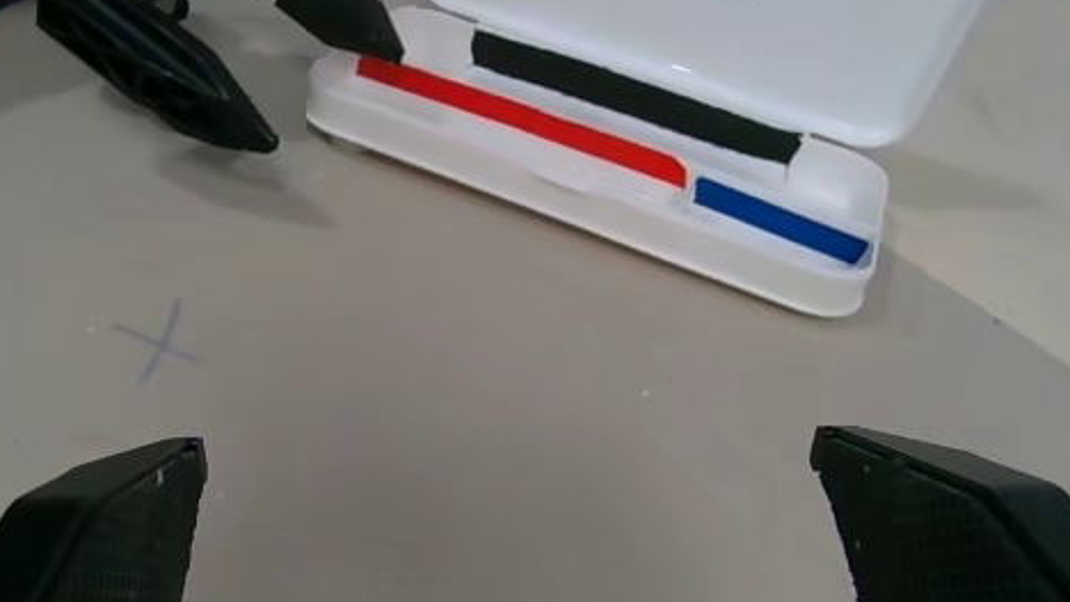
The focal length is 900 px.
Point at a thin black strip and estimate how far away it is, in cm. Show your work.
Position in the image: (561, 74)
Edges: (474, 45), (797, 152)
Apparent size = sqrt((797 - 474)^2 + (152 - 45)^2) = 340 px
Actual size ≈ 13.3 cm
Depth = focal length * actual size / apparent size = 900 * 13.3 / 340 = 35.2 cm
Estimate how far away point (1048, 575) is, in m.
0.065
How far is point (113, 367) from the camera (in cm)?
22.9
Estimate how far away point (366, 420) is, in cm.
22.7
